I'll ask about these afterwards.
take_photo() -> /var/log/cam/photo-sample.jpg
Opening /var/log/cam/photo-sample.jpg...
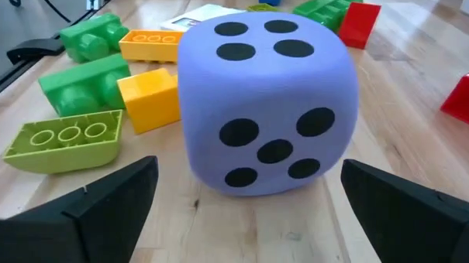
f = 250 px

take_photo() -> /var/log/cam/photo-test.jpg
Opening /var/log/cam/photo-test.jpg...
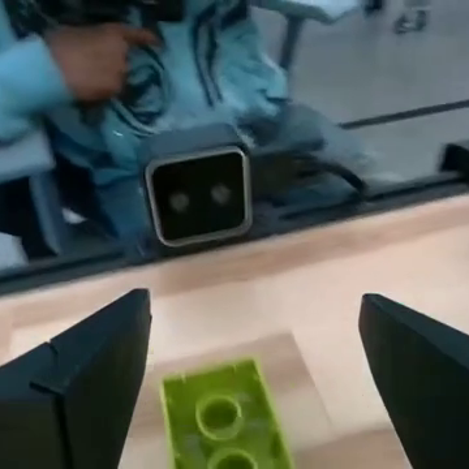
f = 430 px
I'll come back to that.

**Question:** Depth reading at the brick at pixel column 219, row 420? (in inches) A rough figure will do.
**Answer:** 5in

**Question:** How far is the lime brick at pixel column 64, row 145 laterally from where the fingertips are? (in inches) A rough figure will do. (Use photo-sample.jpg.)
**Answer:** 4in left

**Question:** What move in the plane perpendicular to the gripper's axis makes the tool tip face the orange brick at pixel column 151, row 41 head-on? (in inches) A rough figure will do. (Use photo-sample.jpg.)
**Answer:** 3in left and 2in up

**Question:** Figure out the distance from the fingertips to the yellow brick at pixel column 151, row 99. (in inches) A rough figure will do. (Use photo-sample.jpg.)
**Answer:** 4in

